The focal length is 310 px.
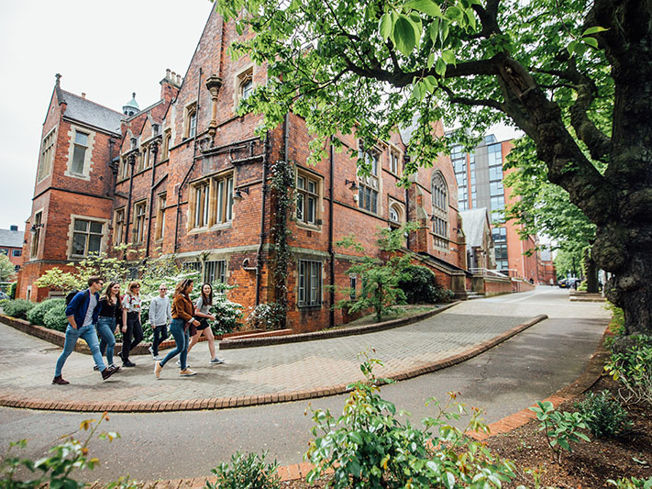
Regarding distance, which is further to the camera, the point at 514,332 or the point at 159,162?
the point at 159,162

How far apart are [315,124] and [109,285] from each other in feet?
18.4

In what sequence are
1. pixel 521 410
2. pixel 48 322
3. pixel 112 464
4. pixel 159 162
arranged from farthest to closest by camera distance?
pixel 159 162 → pixel 48 322 → pixel 521 410 → pixel 112 464

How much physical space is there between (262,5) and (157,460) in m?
7.29

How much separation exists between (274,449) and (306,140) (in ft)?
35.1

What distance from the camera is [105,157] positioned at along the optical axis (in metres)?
21.0

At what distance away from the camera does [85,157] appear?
66.1 feet

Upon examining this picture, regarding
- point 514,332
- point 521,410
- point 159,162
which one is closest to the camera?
point 521,410

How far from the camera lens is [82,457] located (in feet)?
4.31

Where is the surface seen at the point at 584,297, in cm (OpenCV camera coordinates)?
(1479, 304, 1708)

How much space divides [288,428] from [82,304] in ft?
14.9

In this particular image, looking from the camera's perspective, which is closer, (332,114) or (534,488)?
(534,488)

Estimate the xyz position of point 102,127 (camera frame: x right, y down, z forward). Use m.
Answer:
(-14.80, -7.73, 21.20)

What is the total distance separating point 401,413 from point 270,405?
2.87 meters

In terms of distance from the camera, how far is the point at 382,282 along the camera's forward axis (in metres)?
10.6

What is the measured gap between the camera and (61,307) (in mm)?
10349

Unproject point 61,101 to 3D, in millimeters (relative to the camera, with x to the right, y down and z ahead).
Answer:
(-15981, -8681, 19485)

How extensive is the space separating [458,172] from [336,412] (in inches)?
2505

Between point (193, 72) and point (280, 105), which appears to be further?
point (193, 72)

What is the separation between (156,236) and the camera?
1620cm

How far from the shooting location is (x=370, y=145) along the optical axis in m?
7.91

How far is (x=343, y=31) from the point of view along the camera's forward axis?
18.4 ft

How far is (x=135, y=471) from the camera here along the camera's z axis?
9.48ft
